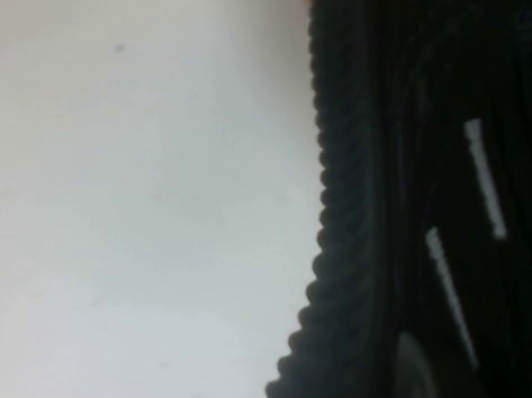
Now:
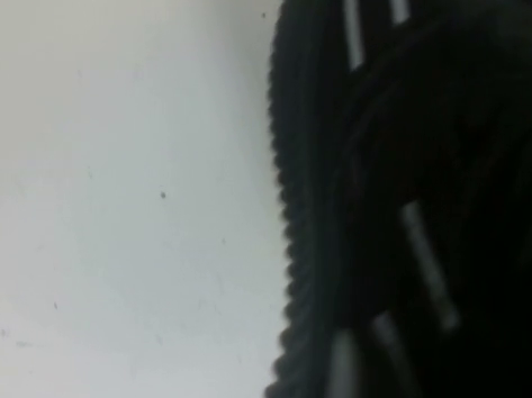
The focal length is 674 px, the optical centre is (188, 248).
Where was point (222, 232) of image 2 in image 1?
[175, 95]
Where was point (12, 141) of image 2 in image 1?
out of view
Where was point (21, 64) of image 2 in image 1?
out of view
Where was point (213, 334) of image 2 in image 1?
[176, 211]
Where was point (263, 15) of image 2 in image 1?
out of view
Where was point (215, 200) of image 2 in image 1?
[163, 59]
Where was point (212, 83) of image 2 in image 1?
out of view
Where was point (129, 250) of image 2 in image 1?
[71, 127]
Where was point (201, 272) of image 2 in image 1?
[156, 144]
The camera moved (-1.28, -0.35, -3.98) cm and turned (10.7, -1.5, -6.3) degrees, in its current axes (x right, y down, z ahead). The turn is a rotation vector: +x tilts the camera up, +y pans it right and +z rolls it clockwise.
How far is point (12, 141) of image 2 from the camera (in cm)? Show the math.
In image 1: out of view, so can't triangulate
Depth by eye ≈ 39.9 cm
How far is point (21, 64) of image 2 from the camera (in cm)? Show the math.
In image 1: out of view, so can't triangulate
Depth by eye ≈ 41.6 cm
